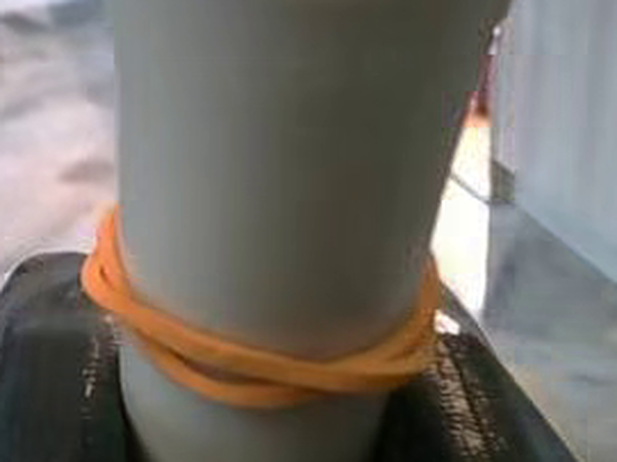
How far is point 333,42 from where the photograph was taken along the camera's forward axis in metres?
0.060

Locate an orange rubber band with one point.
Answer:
(251, 358)

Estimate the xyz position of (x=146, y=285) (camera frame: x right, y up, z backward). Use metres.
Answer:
(-0.011, -0.004, -0.062)

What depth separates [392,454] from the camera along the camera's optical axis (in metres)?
0.068

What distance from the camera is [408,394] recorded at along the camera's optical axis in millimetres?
71

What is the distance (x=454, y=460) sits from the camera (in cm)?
6.4

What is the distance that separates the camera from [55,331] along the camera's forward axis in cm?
6.8

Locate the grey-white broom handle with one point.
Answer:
(265,146)

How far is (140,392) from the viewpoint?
0.216 feet

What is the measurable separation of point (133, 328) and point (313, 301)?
1.3cm

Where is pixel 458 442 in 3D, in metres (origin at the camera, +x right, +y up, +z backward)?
(0.010, -0.014, -0.066)

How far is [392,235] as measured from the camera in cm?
6.2

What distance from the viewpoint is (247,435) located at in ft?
0.212
